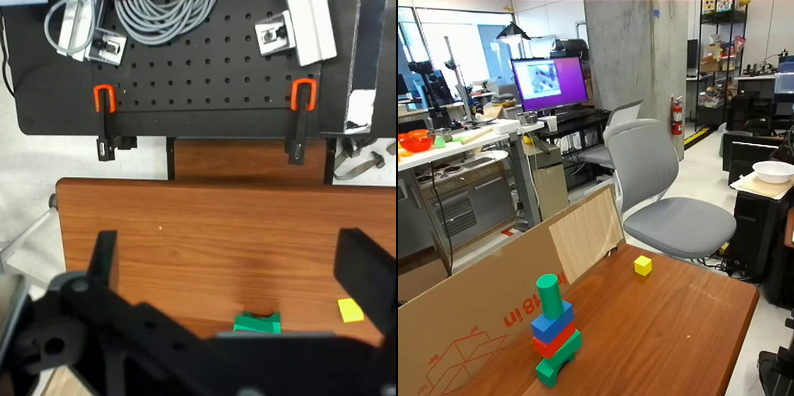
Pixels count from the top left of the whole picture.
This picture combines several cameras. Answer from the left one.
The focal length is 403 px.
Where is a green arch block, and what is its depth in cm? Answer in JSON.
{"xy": [257, 324], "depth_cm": 64.4}
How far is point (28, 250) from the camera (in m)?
1.693
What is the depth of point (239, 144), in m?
0.792
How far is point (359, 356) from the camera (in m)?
0.090
